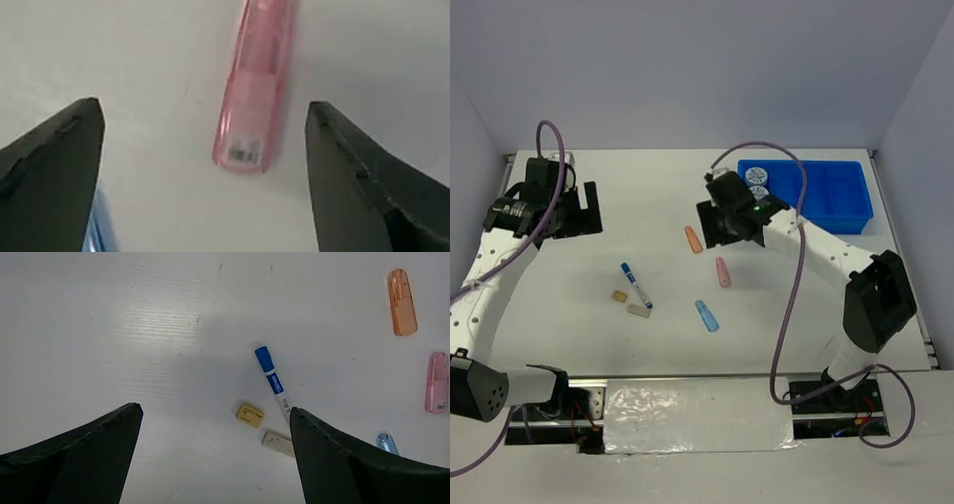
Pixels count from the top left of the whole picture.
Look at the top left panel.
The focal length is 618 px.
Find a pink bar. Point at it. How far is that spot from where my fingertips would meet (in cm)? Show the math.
Where the fingertips would meet: pixel (201, 115), depth ≈ 14.9 cm
Pink bar: pixel (254, 80), depth ≈ 27.4 cm
Forward = object depth - fingertip depth = 27.4 - 14.9 = 12.5 cm
Right of the fingertips ≈ 1.9 cm
Down from the fingertips ≈ 0.1 cm
Distance = sqrt(forward^2 + right^2 + down^2) = sqrt(12.5^2 + 1.9^2 + 0.1^2) = 12.6 cm
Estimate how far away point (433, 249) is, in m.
0.06
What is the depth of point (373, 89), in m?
0.28
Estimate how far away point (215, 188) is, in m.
0.29
